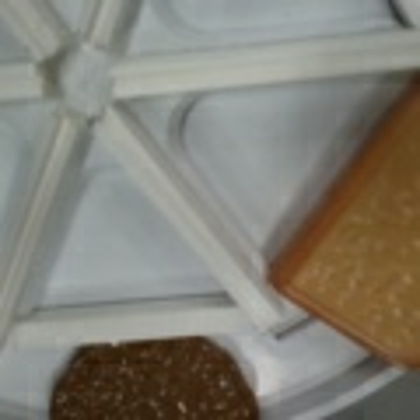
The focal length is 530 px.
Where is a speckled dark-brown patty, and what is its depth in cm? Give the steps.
Position in the image: (187, 379)
Edge pixels: (61, 379), (243, 379)
Size in the image = 243 − 61 = 182 px
True size ≈ 6.4 cm
Depth = focal length × true size ÷ size in the image = 530 × 6.4 ÷ 182 = 18.6 cm
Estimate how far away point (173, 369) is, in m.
0.186
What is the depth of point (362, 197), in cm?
14.9
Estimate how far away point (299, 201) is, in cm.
16.3
